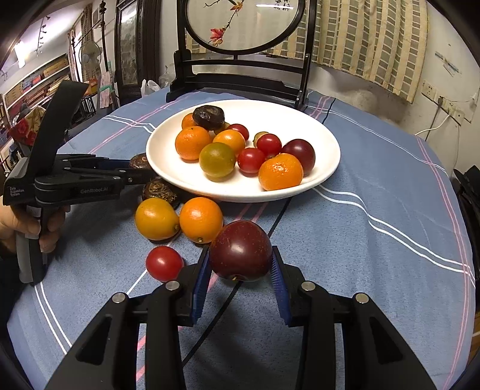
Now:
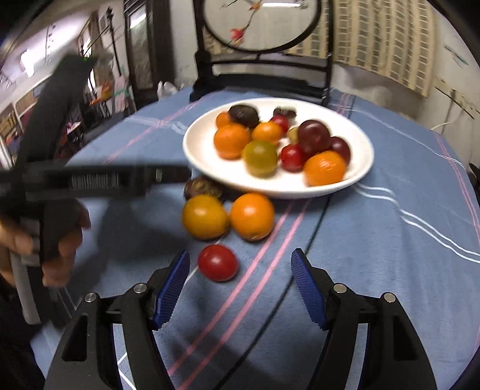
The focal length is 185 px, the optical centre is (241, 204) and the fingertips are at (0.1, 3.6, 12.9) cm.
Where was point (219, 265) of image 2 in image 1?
[164, 266]
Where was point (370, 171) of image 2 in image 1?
[336, 174]
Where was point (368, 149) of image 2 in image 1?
[334, 152]
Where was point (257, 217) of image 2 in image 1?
[204, 221]
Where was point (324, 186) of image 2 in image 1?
[279, 190]
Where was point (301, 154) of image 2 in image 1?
[260, 158]
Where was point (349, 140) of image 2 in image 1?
[313, 143]
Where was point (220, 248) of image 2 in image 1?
[166, 250]
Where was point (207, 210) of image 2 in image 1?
[156, 212]
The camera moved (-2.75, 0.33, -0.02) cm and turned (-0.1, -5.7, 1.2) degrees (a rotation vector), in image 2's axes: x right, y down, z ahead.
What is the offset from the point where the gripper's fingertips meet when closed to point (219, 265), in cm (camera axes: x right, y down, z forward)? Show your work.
Same point in image 1: (164, 266)
Lens distortion: too large to triangulate
Depth ≈ 12.6 cm
Right of the camera ≈ -1.6 cm
Down from the camera ≈ 4.3 cm
Offset = (right, down, depth) − fingertips = (-1.6, 4.3, 12.6) − (0.1, 3.6, 12.9) = (-1.7, 0.7, -0.3) cm
Between the fingers? yes
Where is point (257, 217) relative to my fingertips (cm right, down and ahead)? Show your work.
Same point in image 1: (204, 221)
Lens distortion: small
Corrected for the turn = (204, 221) rotated by (0.1, 5.7, -1.2) degrees = (223, 221)
Parallax in x = 223 − 257 = -34 px
Pixels from centre = 223 − 241 = -18 px
Depth = (focal length × move right − pixels from centre × move ahead) ÷ parallax = (185 × (-2.75) − (-18) × (-0.02)) ÷ (-34) = (-508.75 − 0.36) ÷ (-34) = -509.11 ÷ (-34) = 15.0 cm
Right of the camera = (x − centre x) × depth ÷ focal length = (257 − 241) × 15.0 ÷ 185 = 1.3 cm
Down from the camera = (y − centre y) × depth ÷ focal length = (217 − 204) × 15.0 ÷ 185 = 1.1 cm
Offset = (right, down, depth) − fingertips = (1.3, 1.1, 15.0) − (0.1, 3.6, 12.9) = (1.2, -2.5, 2.1) cm
Between the fingers? no
